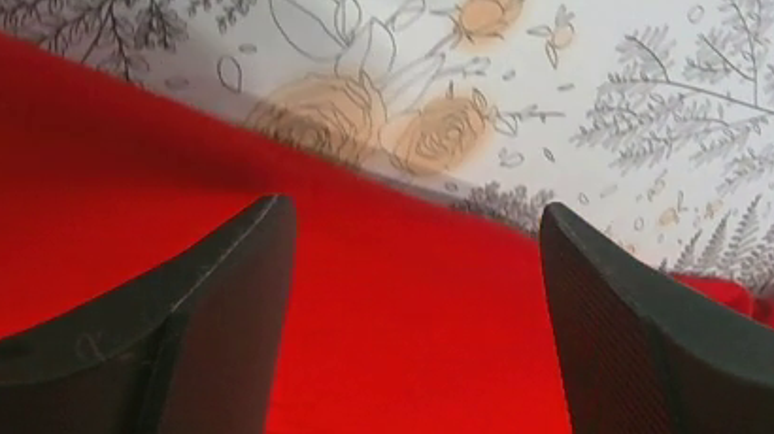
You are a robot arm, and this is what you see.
Fingertips to the red cloth near column 6, row 182, what's the distance? Roughly is fine.
About 8 centimeters

